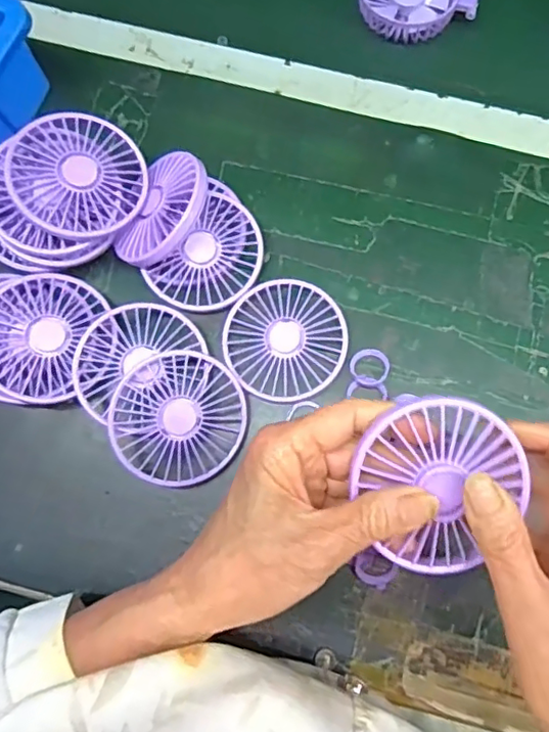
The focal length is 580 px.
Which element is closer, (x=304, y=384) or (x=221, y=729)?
(x=221, y=729)

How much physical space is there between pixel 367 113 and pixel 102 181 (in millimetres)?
217

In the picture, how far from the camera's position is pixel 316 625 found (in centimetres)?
39.1

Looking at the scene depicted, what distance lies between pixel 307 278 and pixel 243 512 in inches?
8.01

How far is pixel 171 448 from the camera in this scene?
0.397 m

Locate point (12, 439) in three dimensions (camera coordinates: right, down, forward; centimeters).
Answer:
(-17.8, 4.7, 43.0)

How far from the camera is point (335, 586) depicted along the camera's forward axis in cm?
39.5

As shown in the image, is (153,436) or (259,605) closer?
(259,605)

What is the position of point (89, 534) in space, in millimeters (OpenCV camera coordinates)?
(-121, 109, 419)

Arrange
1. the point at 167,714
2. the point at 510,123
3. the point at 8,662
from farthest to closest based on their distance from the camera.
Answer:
1. the point at 510,123
2. the point at 8,662
3. the point at 167,714

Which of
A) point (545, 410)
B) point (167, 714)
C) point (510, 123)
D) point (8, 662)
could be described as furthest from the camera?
point (510, 123)

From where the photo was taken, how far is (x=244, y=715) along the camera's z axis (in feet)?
0.858

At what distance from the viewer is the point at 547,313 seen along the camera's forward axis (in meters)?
0.410

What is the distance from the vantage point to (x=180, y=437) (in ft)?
1.300

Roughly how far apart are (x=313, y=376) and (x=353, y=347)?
3.7 cm

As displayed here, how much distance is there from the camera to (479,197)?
42.6cm

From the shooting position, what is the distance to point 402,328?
1.372ft

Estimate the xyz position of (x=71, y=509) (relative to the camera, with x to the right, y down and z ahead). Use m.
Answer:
(-0.134, 0.093, 0.421)

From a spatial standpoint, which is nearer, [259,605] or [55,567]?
[259,605]

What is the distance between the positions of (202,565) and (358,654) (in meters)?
0.162

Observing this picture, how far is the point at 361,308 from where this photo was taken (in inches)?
16.63

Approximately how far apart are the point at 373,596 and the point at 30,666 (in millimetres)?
200

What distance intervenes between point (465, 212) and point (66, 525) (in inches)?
14.23
